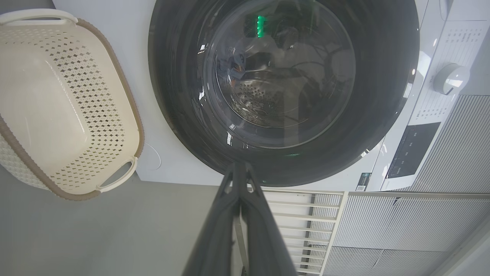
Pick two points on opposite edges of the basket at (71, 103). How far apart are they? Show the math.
Actual span ≈ 28.9 cm
Edge pixels: (71, 15), (71, 199)
Span in pixels = 199 - 15 = 184 px
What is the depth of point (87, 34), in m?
0.326
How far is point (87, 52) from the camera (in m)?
0.356
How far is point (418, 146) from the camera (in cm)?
38.5
